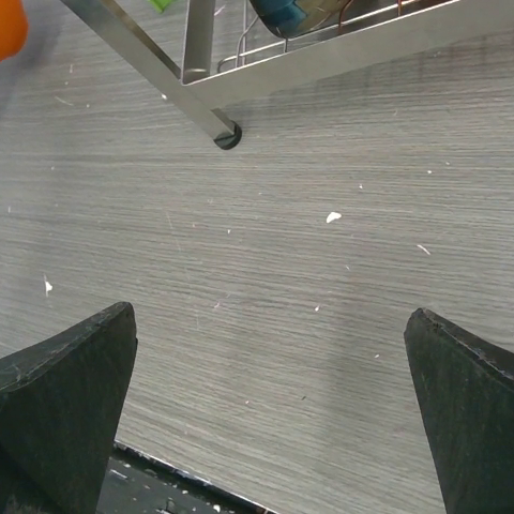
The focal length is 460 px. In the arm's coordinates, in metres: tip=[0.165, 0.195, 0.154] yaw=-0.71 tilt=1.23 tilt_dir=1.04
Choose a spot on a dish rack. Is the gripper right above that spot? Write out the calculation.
Dish rack: pixel (383, 32)
Spot straight below the gripper: (386, 360)
Gap right in the picture: about 0.030 m
Gap up in the picture: about 0.164 m
Picture right, in the arm's axes = (cos(yaw), sin(yaw)) = (cos(-0.71), sin(-0.71)) = (0.758, -0.652)
Picture up, in the arm's axes = (-sin(yaw), cos(yaw)) = (0.652, 0.758)
Move = gap right * picture right + gap up * picture up = 0.030 * (0.758, -0.652) + 0.164 * (0.652, 0.758) = (0.130, 0.105) m
Target = tip + move = (0.165, 0.195) + (0.130, 0.105) = (0.295, 0.300) m
Length of the move = sqrt(0.130^2 + 0.105^2) = 0.167 m
Lined up (within 0.02 m)? 0.167 >= 0.02, so no
